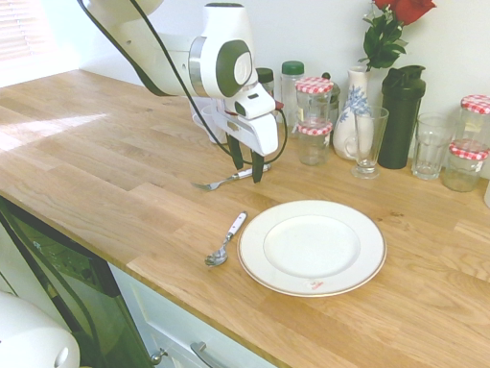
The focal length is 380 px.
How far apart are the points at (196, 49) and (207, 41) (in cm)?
2.1
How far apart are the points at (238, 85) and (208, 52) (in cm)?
6.6
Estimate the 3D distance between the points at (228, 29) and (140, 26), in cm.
13.4
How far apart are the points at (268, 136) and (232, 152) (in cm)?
17.0
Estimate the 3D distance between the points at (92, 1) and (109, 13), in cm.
2.0
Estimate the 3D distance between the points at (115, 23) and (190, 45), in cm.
13.1
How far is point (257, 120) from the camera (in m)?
0.706
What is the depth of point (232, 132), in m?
0.803
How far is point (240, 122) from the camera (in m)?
0.762
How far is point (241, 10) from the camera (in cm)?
62.7
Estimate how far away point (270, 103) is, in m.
0.707
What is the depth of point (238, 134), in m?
0.786
